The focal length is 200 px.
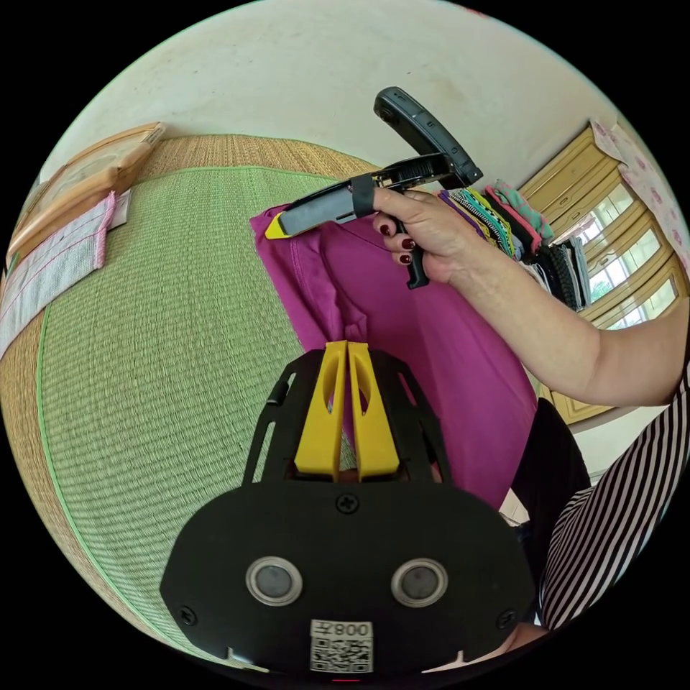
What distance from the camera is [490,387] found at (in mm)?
373

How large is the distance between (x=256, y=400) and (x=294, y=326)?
92 mm

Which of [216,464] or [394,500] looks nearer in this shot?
[394,500]

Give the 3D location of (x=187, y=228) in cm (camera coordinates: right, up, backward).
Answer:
(-23.3, 17.7, -20.2)

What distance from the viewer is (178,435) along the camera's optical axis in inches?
5.15

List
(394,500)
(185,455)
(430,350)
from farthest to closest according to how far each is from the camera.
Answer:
(430,350) > (185,455) > (394,500)

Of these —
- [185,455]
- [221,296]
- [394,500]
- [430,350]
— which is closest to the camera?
[394,500]

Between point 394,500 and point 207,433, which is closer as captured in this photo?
point 394,500

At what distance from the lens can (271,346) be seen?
0.678 feet

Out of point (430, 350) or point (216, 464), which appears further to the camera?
point (430, 350)

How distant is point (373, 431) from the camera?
0.241 ft

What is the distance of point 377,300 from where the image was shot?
1.026ft

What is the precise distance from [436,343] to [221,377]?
0.333 m

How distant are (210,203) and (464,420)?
0.576 m

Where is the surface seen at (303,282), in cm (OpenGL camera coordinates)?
(-5.8, 8.7, -24.4)

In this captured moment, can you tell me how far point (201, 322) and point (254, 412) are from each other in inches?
4.34

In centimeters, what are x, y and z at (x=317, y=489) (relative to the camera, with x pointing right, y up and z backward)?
(-0.9, -4.0, -5.0)

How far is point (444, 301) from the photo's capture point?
0.410 metres

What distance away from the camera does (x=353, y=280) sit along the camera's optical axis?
304mm

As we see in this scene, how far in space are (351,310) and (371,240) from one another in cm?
19.2

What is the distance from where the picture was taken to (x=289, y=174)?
0.356 m

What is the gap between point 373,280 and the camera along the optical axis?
32.5 cm

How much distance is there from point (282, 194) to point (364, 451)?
0.449 meters
